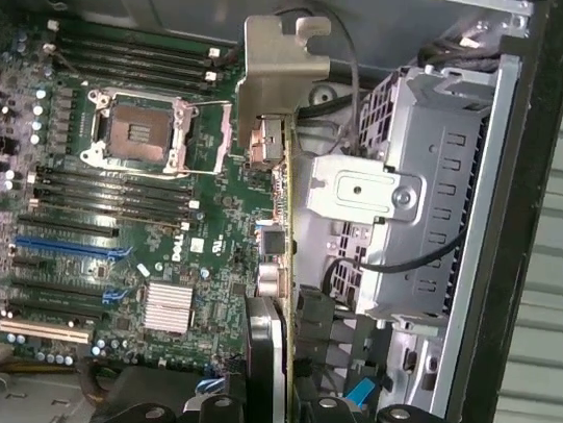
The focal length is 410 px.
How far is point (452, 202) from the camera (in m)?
0.314
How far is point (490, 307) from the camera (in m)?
0.253
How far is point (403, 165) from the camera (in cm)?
31.1
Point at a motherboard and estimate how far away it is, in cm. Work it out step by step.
Position in the image: (131, 218)
Opposite edges: (118, 361), (139, 32)
Size in pixels = √((139 − 118)² + (361 − 32)²) = 330 px
True size ≈ 31.0 cm
Distance from the camera = focal length × true size ÷ size in pixels = 410 × 31.0 ÷ 330 = 38.5 cm
